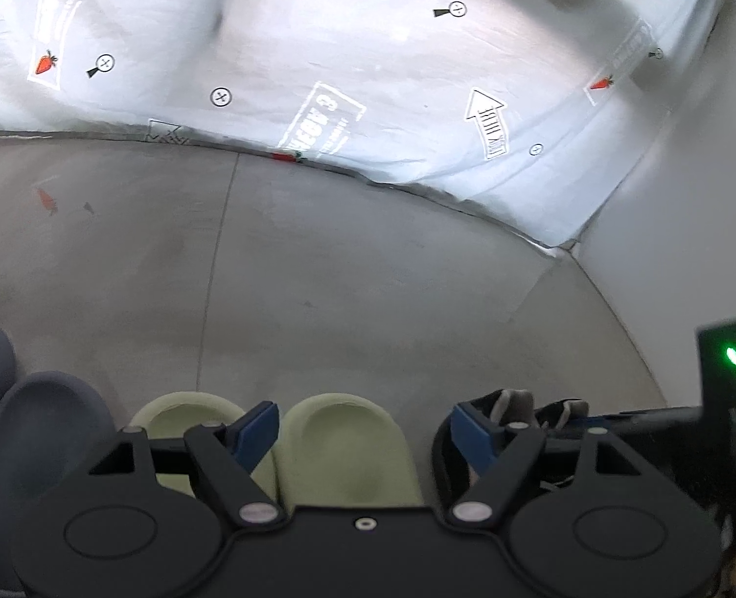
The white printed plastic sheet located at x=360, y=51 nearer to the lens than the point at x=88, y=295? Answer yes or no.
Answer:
No.
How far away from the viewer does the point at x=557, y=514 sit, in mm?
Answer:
Its depth is about 52 millimetres.
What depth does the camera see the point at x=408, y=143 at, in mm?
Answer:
531 millimetres.
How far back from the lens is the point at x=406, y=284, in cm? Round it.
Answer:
It's 44 centimetres away.
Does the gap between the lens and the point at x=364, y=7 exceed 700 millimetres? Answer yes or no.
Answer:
No.
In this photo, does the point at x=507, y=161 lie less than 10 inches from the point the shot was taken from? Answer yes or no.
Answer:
No.
